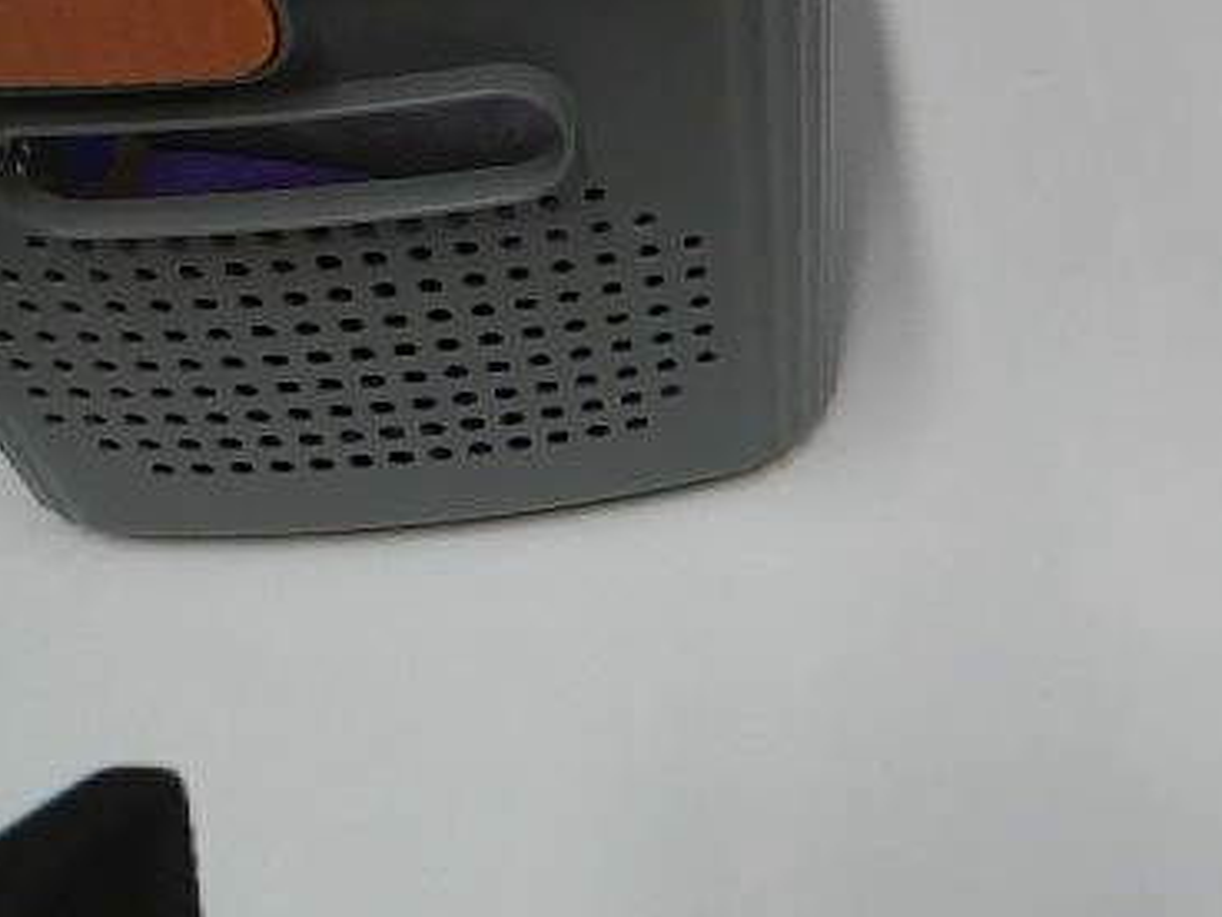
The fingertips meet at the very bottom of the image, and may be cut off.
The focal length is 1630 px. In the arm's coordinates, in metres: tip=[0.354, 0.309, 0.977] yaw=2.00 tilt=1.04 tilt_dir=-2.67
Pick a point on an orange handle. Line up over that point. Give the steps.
Orange handle: at (1, 24)
Going straight down, the gripper lands: below the image
Gap right in the image ≈ -0.143 m
Gap up in the image ≈ 0.192 m
Image right, in the arm's axes = (cos(yaw), sin(yaw)) = (cos(2.00), sin(2.00)) = (-0.416, 0.909)
Image up, in the arm's axes = (-sin(yaw), cos(yaw)) = (-0.909, -0.416)
Move = gap right × image right + gap up × image up = -0.143 × (-0.416, 0.909) + 0.192 × (-0.909, -0.416) = (-0.115, -0.210) m
Goal = tip + move = (0.354, 0.309) + (-0.115, -0.210) = (0.239, 0.099) m
Length of the move = √((-0.115)² + (-0.210)²) = 0.239 m
Lined up already (within 0.02 m)? 0.239 ≥ 0.02, so no
